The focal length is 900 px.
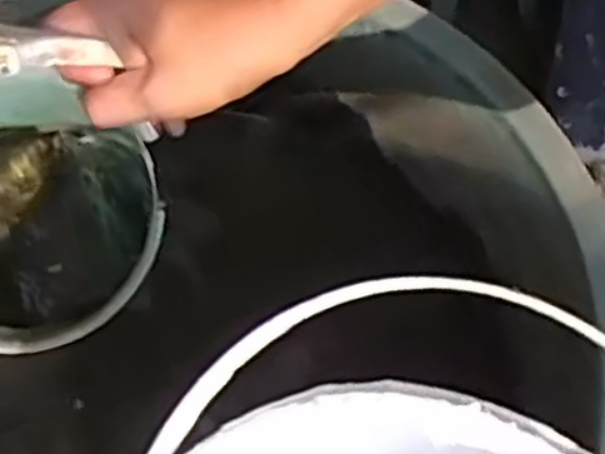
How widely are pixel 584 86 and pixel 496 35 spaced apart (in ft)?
0.295

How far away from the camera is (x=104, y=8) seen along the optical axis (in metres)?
0.408

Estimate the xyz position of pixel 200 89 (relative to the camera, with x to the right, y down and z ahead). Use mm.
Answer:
(-47, -63, 409)

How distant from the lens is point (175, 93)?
40.7cm

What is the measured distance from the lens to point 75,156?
0.554 m

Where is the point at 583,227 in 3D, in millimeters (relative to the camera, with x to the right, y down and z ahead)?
(178, -1, 599)

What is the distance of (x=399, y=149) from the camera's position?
2.413 ft

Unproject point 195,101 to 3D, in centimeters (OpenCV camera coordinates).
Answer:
(-5.0, -5.8, 41.2)

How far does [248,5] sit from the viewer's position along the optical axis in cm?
39.4

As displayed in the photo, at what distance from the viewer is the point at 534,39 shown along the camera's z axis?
75.8 cm

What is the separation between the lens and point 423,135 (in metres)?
0.705

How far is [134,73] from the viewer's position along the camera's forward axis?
411 mm

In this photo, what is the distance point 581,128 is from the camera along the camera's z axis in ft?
2.560

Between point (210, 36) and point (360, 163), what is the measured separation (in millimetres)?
378

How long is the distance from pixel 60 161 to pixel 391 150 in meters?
0.296

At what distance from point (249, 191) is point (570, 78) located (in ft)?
0.939
